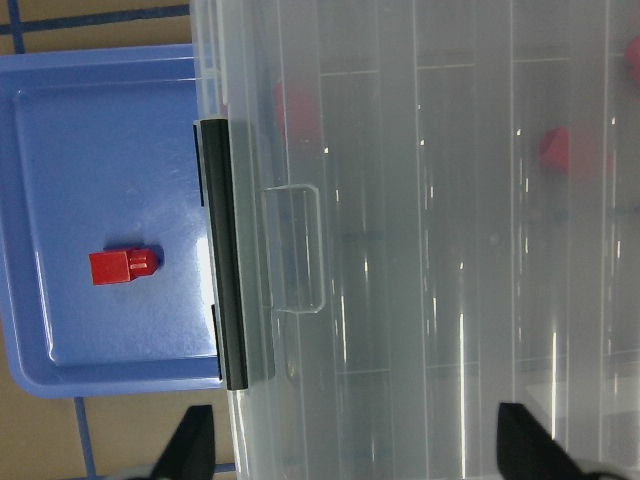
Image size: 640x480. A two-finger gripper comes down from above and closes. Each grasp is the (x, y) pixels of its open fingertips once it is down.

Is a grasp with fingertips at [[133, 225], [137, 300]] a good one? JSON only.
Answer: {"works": true}

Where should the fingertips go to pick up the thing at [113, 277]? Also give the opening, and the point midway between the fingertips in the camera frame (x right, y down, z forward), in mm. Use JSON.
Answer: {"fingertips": [[126, 237], [131, 287]], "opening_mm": 51, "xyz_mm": [-197, 24, 467]}

